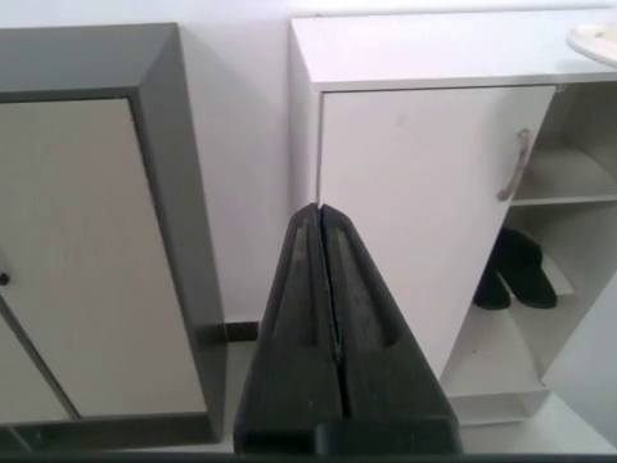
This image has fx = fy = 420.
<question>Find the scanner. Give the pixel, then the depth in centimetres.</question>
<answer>Not found</answer>
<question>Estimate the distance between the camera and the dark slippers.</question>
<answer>Approximately 82.5 cm</answer>
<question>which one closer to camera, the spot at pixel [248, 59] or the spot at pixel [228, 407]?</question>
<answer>The spot at pixel [248, 59]</answer>
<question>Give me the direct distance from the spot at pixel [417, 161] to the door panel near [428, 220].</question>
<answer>Approximately 10.0 cm</answer>
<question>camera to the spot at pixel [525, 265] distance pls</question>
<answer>Approximately 83.7 cm</answer>
